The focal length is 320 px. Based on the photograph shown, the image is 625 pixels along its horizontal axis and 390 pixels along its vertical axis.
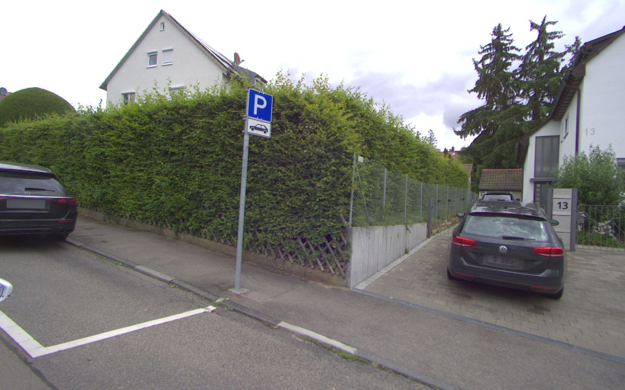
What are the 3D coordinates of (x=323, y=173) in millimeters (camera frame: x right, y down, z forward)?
(159, -515, 5564)

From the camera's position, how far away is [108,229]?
863 cm

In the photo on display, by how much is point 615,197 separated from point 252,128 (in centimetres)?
1117

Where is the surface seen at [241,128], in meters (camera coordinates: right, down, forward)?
(-1.46, -1.46, 6.47)

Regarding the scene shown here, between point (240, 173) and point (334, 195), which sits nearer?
point (334, 195)

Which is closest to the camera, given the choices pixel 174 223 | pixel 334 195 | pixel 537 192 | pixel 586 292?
pixel 334 195

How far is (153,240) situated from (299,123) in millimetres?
4524

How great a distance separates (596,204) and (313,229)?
988 centimetres

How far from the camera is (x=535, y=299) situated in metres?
5.46

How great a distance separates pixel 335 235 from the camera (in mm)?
5442

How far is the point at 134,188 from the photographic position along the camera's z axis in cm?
864

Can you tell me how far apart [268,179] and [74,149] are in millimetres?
7842

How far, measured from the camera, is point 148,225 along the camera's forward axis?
8.53 meters

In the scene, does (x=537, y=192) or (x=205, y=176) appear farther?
(x=537, y=192)

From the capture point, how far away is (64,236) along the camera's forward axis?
6.23 meters

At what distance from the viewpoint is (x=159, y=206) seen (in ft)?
26.1

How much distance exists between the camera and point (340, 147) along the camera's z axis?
5591 mm

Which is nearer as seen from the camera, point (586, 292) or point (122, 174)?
point (586, 292)

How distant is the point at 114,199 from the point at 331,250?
7042mm

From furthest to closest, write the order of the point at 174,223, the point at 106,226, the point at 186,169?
the point at 106,226, the point at 174,223, the point at 186,169

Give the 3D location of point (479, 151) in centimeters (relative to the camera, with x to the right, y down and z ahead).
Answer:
(1729, -525, 3361)

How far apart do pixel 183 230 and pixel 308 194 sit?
376cm

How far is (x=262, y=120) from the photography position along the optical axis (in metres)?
4.93
